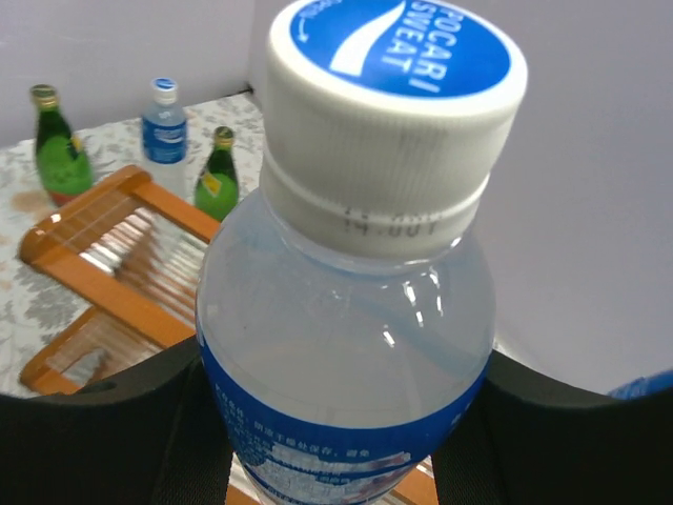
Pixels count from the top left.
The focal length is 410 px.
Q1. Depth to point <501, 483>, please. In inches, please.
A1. 2.7in

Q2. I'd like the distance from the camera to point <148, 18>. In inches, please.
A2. 27.8in

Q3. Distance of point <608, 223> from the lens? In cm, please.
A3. 55.4cm

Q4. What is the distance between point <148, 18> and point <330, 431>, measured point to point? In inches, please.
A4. 33.1in

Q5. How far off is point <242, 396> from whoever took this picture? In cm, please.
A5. 7.1cm

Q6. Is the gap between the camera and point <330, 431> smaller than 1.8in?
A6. No

